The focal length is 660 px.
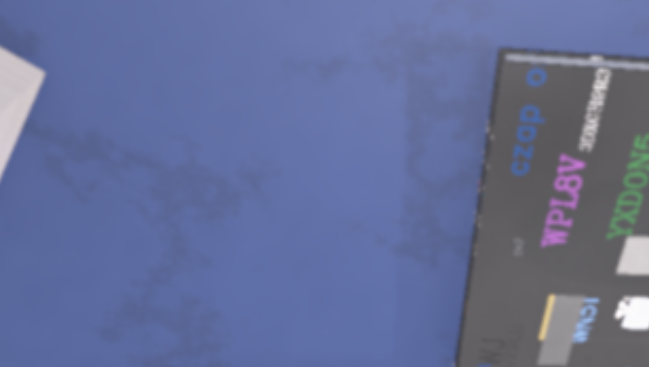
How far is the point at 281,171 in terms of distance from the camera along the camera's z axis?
0.203 metres

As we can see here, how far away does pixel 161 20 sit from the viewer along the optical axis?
183 millimetres

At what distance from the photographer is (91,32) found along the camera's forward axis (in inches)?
7.39

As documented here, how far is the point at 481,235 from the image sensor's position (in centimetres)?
19.5

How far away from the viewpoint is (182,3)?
0.180 metres

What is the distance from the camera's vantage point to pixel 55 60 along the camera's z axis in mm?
193

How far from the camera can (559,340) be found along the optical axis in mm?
214
